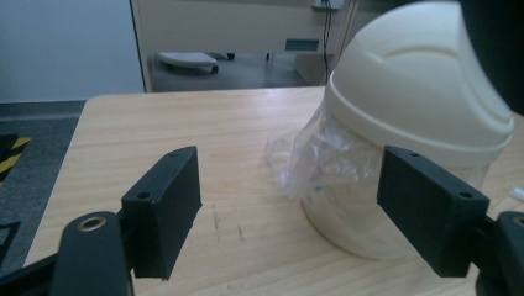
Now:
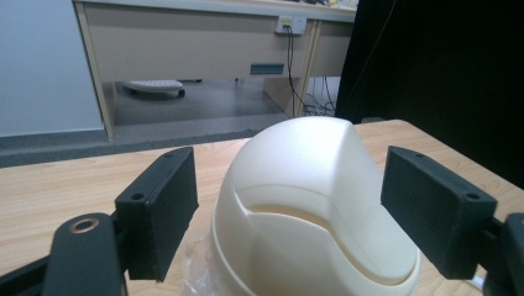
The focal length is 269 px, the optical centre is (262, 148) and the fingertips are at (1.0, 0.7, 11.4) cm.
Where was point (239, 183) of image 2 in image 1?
[370, 43]
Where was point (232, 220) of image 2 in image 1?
[362, 74]
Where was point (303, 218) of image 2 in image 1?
[436, 52]
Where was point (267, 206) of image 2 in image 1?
[402, 51]
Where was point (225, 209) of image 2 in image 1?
[352, 69]
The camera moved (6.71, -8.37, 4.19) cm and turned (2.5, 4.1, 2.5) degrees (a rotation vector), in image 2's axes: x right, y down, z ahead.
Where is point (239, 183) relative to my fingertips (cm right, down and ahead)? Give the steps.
Same point in image 1: (370, 43)
Lens distortion: small
With the camera's turn undone = (370, 43) rotated by (-2.5, -4.1, -2.5) degrees = (343, 55)
Parallax in y = 55 - 183 = -128 px
Pixels from centre = 55 - 148 = -93 px
Depth = (focal length · move down - pixels from centre · move ahead) / parallax = (269 · (-8.37) - (-93) · 4.19) / (-128) = (-2251.53 - (-389.67)) / (-128) = -1861.86 / (-128) = 14.5 cm
Right of the camera = (x - centre x) · depth / focal length = (239 - 262) · 14.5 / 269 = -1.2 cm
Down from the camera = (y - centre y) · depth / focal length = (183 - 148) · 14.5 / 269 = 1.9 cm
From the fingertips = (right, down, depth) - fingertips = (-1.2, 1.9, 14.5) - (1.0, 0.7, 11.4) = (-2.2, 1.2, 3.1) cm
Would the fingertips close on that exact spot? no
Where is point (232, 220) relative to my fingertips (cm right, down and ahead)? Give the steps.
Same point in image 1: (362, 74)
Lens distortion: small
With the camera's turn undone = (362, 74) rotated by (-2.5, -4.1, -2.5) degrees = (337, 84)
Parallax in y = 84 - 220 = -136 px
Pixels from centre = 84 - 148 = -64 px
Depth = (focal length · move down - pixels from centre · move ahead) / parallax = (269 · (-8.37) - (-64) · 4.19) / (-136) = (-2251.53 - (-268.16)) / (-136) = -1983.37 / (-136) = 14.6 cm
Right of the camera = (x - centre x) · depth / focal length = (232 - 262) · 14.6 / 269 = -1.6 cm
Down from the camera = (y - centre y) · depth / focal length = (220 - 148) · 14.6 / 269 = 3.9 cm
From the fingertips = (right, down, depth) - fingertips = (-1.6, 3.9, 14.6) - (1.0, 0.7, 11.4) = (-2.6, 3.2, 3.2) cm
Would the fingertips close on that exact spot? no
